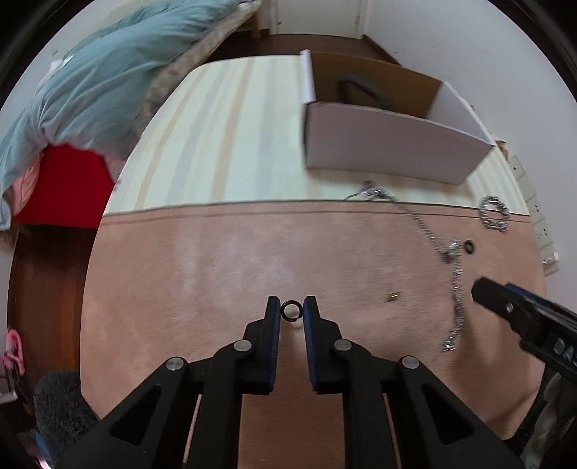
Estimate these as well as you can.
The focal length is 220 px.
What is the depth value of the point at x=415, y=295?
149 millimetres.
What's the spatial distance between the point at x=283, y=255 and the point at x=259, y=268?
20 millimetres.
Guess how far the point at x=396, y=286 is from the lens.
152 millimetres.
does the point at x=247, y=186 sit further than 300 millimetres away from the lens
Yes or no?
No.
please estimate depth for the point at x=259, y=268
158 millimetres.
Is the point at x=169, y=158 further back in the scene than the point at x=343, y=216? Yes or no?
Yes.
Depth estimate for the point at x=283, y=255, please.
161 millimetres.
